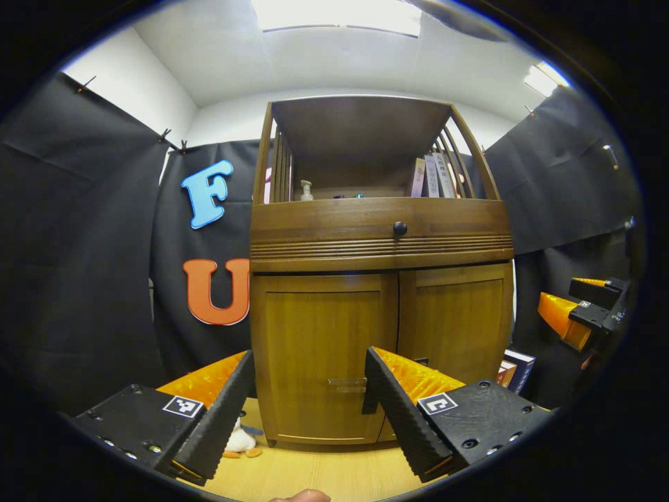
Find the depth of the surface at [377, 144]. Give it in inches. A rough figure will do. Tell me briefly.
The range from the camera to the surface at [377, 144] is 28 inches.
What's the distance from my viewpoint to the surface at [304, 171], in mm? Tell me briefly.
In camera coordinates, the surface at [304, 171] has a depth of 798 millimetres.
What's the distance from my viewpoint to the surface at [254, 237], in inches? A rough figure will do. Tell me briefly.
From the lens, the surface at [254, 237] is about 15 inches away.
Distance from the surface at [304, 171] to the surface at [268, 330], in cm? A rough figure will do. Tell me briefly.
Measured point to point, the surface at [268, 330] and the surface at [304, 171] are 67 centimetres apart.
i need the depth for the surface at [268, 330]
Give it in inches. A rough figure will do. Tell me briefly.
In this image, the depth of the surface at [268, 330] is roughly 14 inches.
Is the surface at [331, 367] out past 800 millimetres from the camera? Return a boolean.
False
